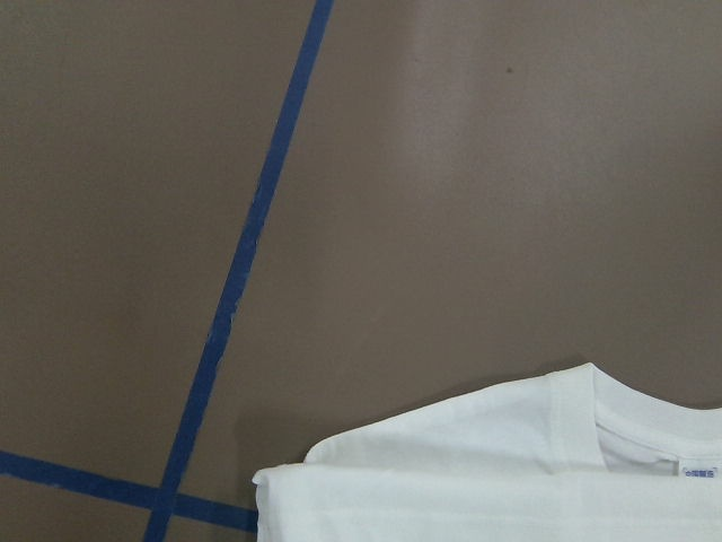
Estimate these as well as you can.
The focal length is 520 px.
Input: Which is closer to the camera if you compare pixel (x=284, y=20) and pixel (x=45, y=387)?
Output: pixel (x=45, y=387)
